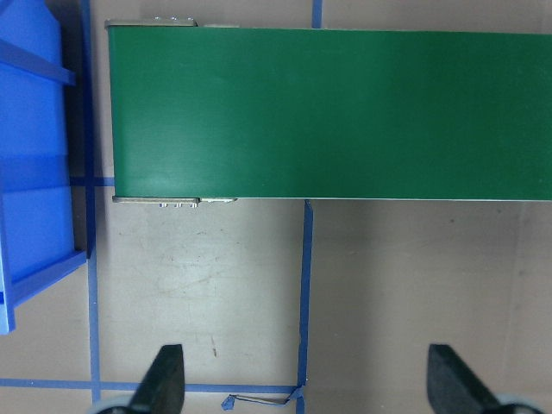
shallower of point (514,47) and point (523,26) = Point (514,47)
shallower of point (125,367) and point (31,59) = Point (31,59)
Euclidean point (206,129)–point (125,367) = 30 centimeters
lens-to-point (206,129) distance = 36 centimeters
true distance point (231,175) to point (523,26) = 35 centimeters
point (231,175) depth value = 37 centimeters
